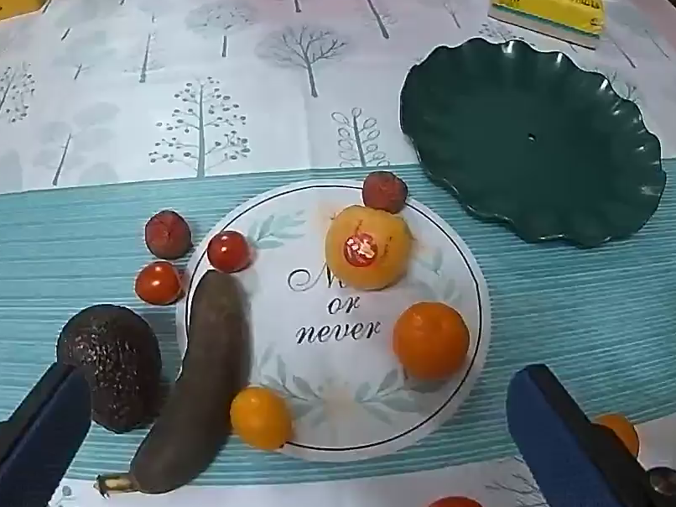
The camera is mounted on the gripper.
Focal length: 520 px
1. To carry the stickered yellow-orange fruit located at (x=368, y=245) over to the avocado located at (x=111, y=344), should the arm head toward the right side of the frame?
No
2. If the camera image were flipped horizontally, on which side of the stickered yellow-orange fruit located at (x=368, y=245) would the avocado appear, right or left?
Right
